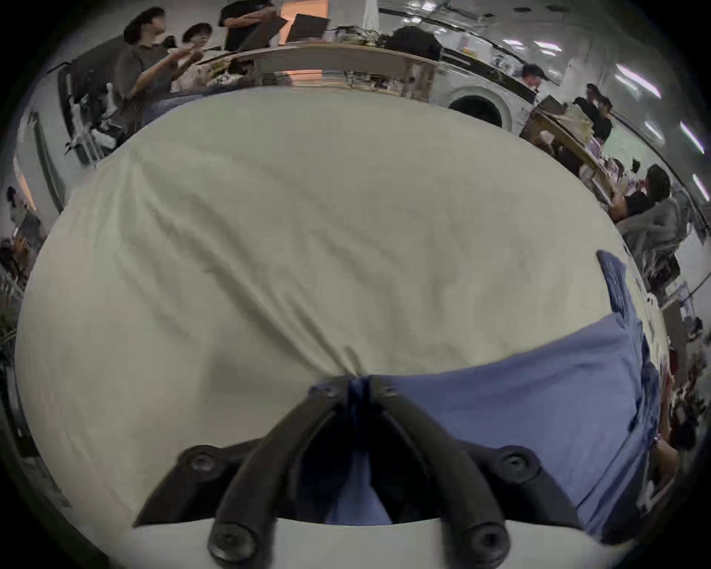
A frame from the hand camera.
What's the depth to the spot at pixel 401,217?
1) 13.0 inches
2) 6.2 inches
3) 9.0 inches
4) 4.3 inches
Answer: 2
what's the gap in depth from the spot at pixel 253,387 to the spot at pixel 203,222
1) 7.4 inches
2) 3.6 inches
3) 0.8 inches
4) 1.7 inches
Answer: 4
Estimate the camera's range to the spot at pixel 449,175.
1) 8.3 inches
2) 2.0 inches
3) 4.1 inches
Answer: 1
what depth is the spot at pixel 322,346 at
1) 1.3 inches
2) 1.9 inches
3) 4.2 inches
4) 2.8 inches
Answer: 3
How far away from the viewer does the spot at pixel 234,215 sit?
1) 5.5 inches
2) 9.0 inches
Answer: 1
Estimate the distance from the camera to the spot at pixel 488,282.
1) 12.5 inches
2) 5.5 inches
3) 8.3 inches
Answer: 2
